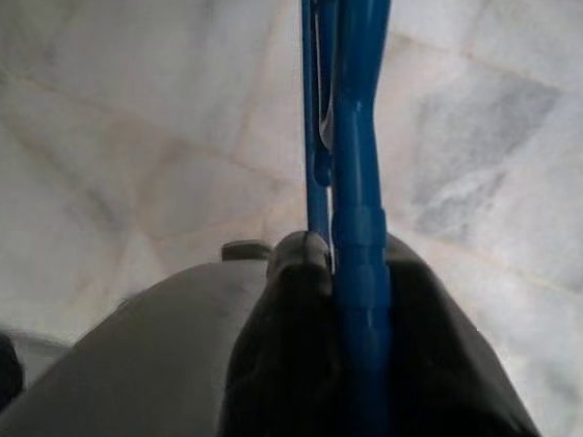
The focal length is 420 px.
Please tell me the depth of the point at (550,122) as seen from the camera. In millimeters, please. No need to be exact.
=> about 558 millimetres
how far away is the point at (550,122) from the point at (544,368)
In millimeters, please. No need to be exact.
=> about 328 millimetres
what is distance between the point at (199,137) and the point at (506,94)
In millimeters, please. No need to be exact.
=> about 419 millimetres
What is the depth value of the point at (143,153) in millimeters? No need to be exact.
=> about 600 millimetres
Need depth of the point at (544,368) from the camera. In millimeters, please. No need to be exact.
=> about 576 millimetres
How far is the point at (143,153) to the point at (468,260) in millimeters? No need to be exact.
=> about 475 millimetres
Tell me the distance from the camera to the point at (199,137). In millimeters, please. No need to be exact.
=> about 589 millimetres
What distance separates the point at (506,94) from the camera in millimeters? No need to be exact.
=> about 559 millimetres
